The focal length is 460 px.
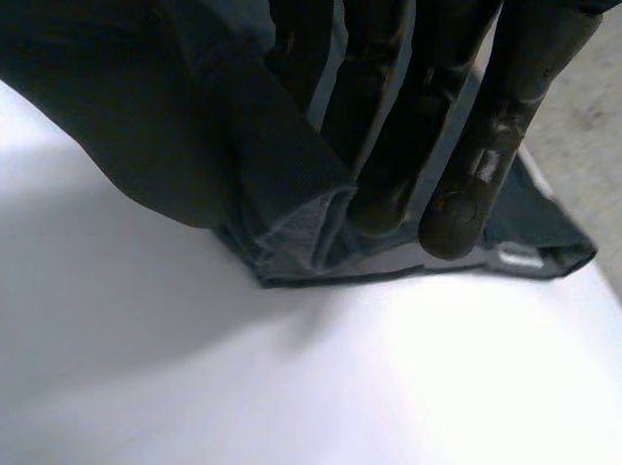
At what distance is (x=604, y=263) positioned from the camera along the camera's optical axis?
1.668ft

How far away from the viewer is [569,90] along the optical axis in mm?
498

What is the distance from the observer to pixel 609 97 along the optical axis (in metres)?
0.48

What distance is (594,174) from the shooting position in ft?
1.63

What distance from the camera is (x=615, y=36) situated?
463mm

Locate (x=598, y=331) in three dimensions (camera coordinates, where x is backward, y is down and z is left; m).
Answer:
(-0.438, 0.096, -0.279)

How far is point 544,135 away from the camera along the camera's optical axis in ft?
1.71

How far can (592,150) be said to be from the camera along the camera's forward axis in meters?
0.49

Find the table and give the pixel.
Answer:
[232,413]

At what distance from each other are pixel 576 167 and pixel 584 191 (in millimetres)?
29

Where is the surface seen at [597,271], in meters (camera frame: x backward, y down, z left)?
(-0.500, 0.043, -0.316)

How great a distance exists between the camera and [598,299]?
468mm
